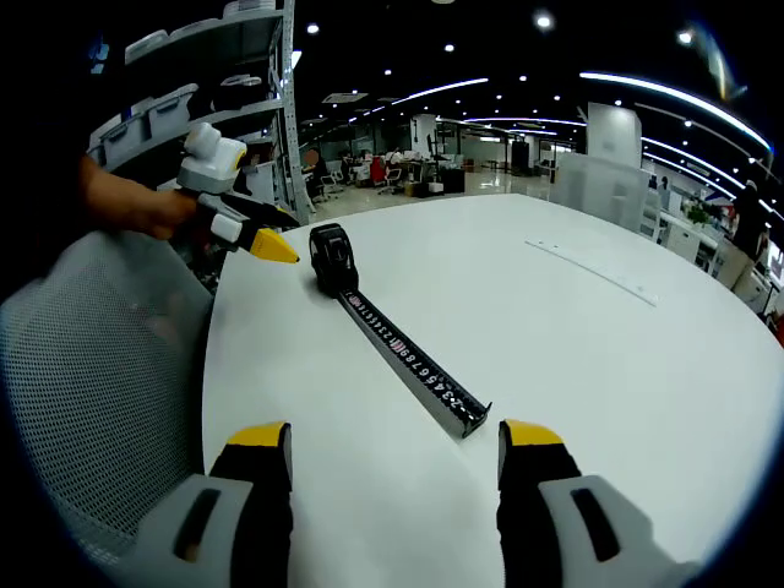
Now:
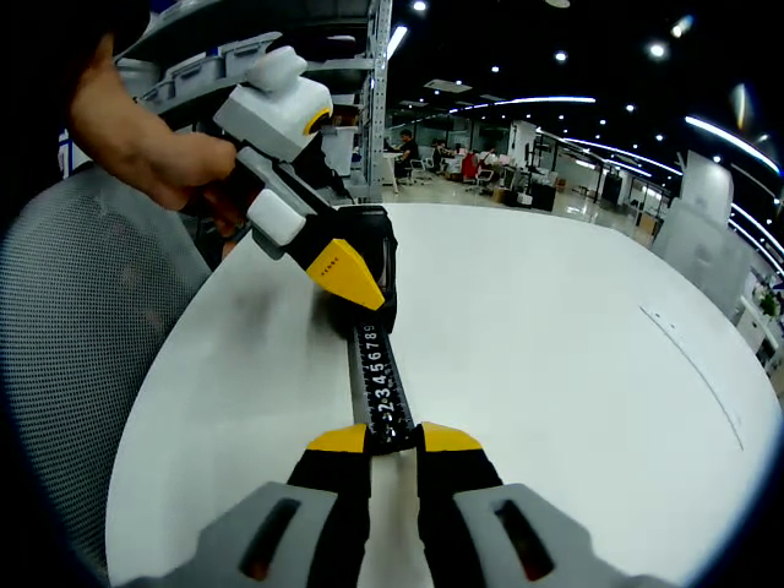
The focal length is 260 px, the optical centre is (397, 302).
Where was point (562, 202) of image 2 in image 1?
[474, 180]
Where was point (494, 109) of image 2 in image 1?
[392, 109]
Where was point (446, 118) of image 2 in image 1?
[347, 127]
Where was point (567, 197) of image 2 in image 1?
[478, 175]
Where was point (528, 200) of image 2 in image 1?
[439, 187]
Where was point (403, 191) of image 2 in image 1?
[320, 209]
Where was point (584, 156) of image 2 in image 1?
[487, 131]
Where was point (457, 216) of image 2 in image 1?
[376, 218]
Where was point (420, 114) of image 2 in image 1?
[322, 130]
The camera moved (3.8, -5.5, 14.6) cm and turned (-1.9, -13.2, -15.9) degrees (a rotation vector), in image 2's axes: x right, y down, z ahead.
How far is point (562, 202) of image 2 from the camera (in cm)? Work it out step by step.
Match in image 1: (474, 180)
Lens distortion: too large to triangulate
Depth by eye ≈ 427.5 cm
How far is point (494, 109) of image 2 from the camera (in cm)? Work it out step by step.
Match in image 1: (392, 109)
Lens distortion: too large to triangulate
Depth by eye ≈ 464.3 cm
